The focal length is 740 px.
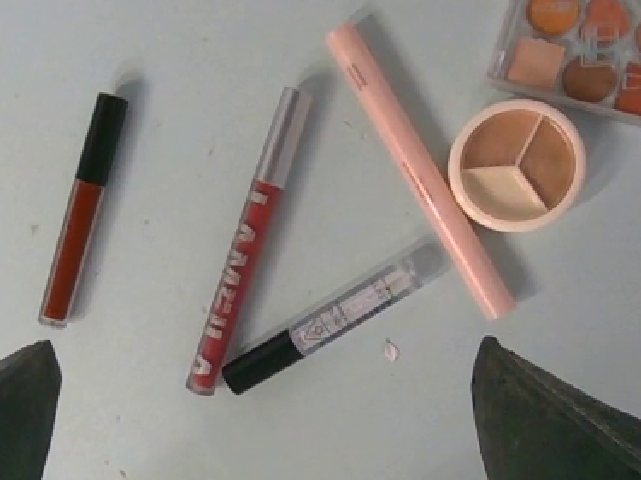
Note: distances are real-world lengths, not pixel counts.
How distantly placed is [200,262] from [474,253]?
11.4cm

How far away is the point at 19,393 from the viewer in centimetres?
12.1

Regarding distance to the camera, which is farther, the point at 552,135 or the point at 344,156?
the point at 344,156

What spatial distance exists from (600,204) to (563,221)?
15mm

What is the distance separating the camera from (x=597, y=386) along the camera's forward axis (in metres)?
0.29

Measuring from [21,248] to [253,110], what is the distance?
0.410ft

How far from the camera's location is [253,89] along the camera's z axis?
311mm

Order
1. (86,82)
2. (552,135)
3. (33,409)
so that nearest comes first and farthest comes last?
(33,409), (552,135), (86,82)

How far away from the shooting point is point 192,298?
317 millimetres

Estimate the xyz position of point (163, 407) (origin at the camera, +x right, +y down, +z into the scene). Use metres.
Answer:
(-0.070, 0.075, 0.321)

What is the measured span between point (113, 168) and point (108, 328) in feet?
0.23

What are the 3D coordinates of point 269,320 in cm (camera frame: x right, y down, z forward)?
(-2.2, 3.4, 31.2)

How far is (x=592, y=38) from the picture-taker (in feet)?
0.94

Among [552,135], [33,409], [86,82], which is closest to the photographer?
[33,409]

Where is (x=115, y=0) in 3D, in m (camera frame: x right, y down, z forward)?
(-0.090, -0.104, 0.319)

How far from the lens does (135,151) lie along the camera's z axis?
32.0 cm

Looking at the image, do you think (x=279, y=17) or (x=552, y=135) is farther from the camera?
(x=279, y=17)

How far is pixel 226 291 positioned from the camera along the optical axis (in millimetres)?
305

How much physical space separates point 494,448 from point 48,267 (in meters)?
0.25

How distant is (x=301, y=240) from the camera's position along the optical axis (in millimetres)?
309

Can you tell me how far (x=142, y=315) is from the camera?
32.1cm

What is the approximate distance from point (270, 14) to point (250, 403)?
0.17 metres

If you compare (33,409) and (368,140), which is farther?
(368,140)
